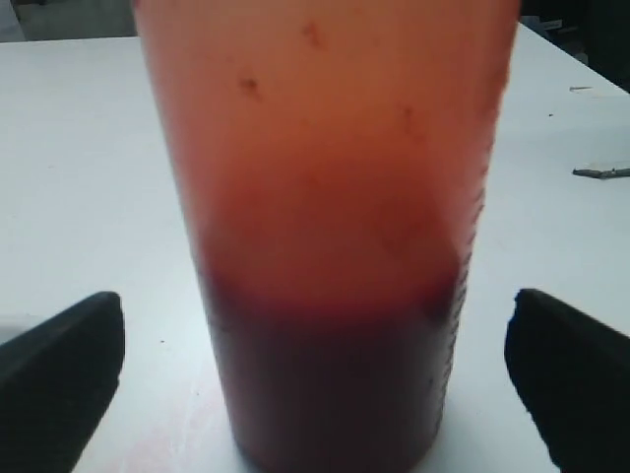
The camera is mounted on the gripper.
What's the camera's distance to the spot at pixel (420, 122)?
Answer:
2.9 in
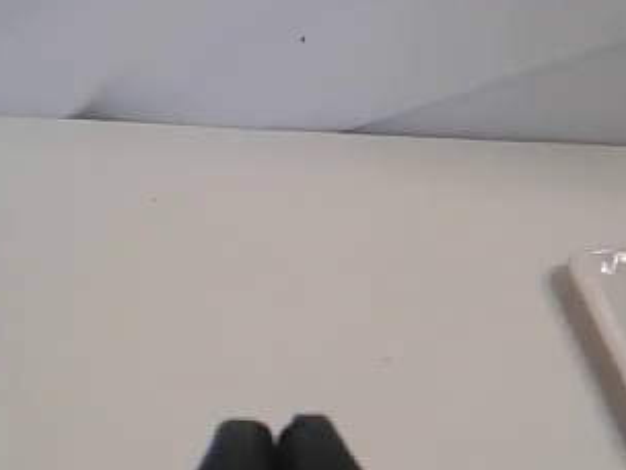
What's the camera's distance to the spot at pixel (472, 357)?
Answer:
18.7 in
